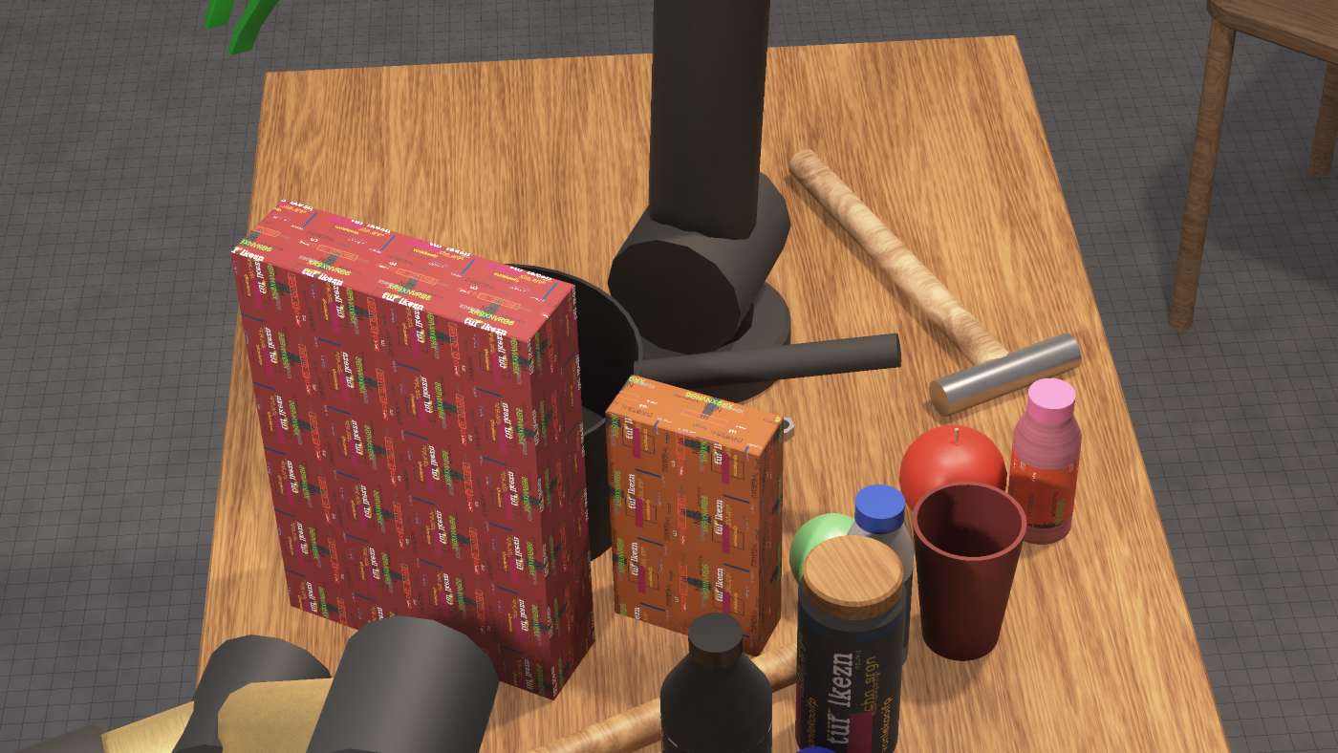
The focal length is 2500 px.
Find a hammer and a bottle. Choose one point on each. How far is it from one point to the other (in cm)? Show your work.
Hammer: pixel (937, 303), depth ≈ 180.9 cm
Bottle: pixel (716, 694), depth ≈ 137.4 cm
Difference across the image ≈ 28.3 cm
Depth difference = 180.9 - 137.4 = 43.5 cm
Distance = sqrt(difference across the image^2 + depth difference^2) = sqrt(28.3^2 + 43.5^2) = 51.9 cm
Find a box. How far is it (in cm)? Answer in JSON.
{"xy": [421, 437], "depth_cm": 145.7}
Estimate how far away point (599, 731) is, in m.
1.504
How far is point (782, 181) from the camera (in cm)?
196.5
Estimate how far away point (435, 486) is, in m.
1.479
